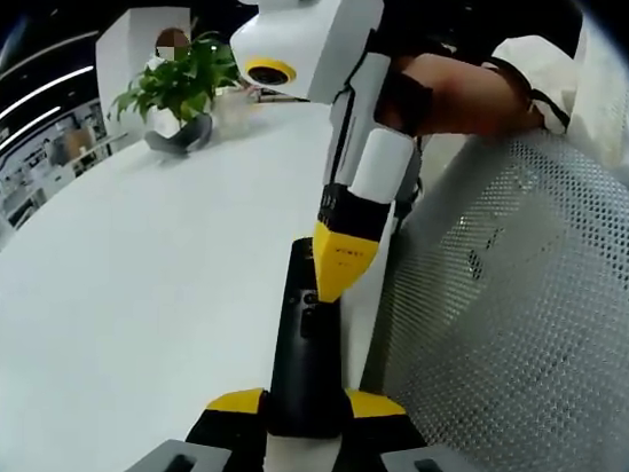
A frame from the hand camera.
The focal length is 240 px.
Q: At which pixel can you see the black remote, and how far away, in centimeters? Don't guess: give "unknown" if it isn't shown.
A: (x=305, y=340), 12.6cm
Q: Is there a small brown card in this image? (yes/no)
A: No
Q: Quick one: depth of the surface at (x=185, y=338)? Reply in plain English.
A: Maybe 14.0cm.
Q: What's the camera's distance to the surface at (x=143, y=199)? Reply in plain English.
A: It's 32.0cm away.
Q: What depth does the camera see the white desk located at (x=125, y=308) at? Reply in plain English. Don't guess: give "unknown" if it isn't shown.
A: Roughly 15.6cm.
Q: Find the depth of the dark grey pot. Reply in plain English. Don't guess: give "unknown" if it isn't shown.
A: The camera is 52.2cm from the dark grey pot.
